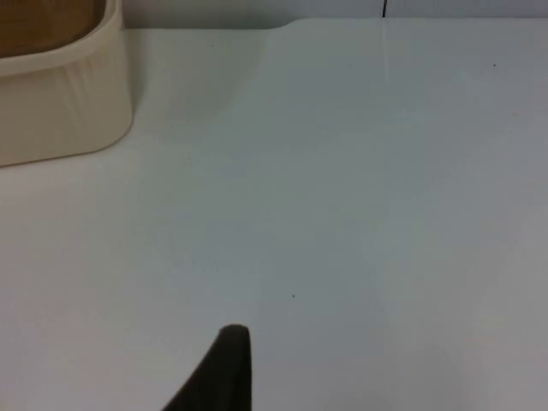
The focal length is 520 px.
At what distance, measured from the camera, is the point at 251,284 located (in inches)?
17.81

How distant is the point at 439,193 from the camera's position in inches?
20.28

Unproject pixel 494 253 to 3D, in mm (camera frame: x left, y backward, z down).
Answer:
(-196, -466, 30)

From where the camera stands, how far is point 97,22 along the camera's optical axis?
0.49 metres

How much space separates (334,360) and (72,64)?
34.4 cm

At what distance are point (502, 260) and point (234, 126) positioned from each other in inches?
12.29

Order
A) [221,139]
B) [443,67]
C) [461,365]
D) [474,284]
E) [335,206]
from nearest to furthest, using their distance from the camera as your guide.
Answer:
[461,365]
[474,284]
[335,206]
[221,139]
[443,67]

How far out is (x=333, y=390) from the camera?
39.0 centimetres

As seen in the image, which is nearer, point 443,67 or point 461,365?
point 461,365

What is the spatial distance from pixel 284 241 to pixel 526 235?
0.22 meters

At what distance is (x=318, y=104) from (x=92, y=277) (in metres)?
0.32

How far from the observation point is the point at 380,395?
38.7cm

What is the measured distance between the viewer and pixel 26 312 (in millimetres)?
443

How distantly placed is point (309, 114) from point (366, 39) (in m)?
0.17

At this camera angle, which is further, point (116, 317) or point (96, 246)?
point (96, 246)

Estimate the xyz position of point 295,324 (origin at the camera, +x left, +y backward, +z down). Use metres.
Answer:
(-0.019, -0.426, 0.085)

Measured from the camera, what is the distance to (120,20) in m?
0.52

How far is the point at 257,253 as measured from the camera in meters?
0.47

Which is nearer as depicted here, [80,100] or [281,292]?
[281,292]

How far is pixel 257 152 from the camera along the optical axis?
56.1 centimetres

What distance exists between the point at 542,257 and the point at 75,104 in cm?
45.4

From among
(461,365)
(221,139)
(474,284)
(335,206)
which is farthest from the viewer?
(221,139)

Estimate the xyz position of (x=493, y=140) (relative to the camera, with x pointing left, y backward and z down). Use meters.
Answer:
(-0.235, -0.561, -0.085)
